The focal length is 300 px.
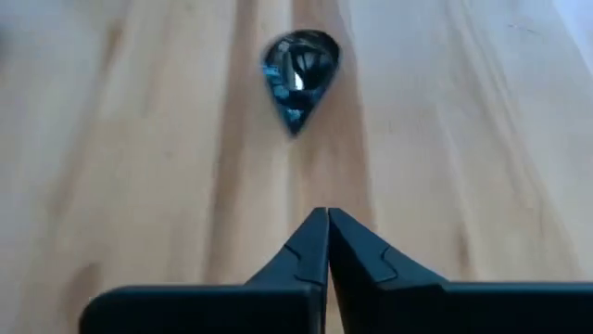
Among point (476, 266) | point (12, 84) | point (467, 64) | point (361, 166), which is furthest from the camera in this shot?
point (12, 84)

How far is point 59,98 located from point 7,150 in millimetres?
46

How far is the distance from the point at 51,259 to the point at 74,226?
19 mm

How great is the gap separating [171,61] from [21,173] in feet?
0.392

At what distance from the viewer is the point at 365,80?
19.1cm

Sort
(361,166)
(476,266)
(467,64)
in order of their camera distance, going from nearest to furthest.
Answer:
(476,266) → (361,166) → (467,64)

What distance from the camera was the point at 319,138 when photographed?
177mm

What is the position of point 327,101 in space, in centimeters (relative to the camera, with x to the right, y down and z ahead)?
(1.5, -4.1, 18.7)

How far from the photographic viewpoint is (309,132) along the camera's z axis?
17.9 centimetres

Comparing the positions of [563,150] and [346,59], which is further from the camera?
[346,59]

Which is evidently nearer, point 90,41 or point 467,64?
point 467,64

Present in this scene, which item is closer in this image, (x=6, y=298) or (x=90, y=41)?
(x=6, y=298)

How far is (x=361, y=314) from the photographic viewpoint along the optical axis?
67 mm

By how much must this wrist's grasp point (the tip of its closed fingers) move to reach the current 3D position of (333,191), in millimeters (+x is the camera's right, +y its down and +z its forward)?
(6, -5, 53)

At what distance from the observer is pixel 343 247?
0.079m

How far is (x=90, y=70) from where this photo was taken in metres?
0.221

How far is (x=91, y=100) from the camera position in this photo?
0.208 metres

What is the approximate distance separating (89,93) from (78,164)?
0.058 m

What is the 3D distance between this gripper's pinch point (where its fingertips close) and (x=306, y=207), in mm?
52

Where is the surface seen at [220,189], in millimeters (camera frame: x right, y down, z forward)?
(-47, 13, 170)

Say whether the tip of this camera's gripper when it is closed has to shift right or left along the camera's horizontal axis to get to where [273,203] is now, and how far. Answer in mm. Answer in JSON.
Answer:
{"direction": "left", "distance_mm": 26}

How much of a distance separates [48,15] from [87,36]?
0.055 meters

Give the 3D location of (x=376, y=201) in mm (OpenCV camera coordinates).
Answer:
(39, 18, 157)

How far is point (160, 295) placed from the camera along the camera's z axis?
0.110 ft

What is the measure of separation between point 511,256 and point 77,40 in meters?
0.328

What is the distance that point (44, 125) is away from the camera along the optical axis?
203 mm

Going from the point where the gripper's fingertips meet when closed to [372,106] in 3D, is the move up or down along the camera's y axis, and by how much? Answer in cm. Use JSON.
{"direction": "up", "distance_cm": 5.5}
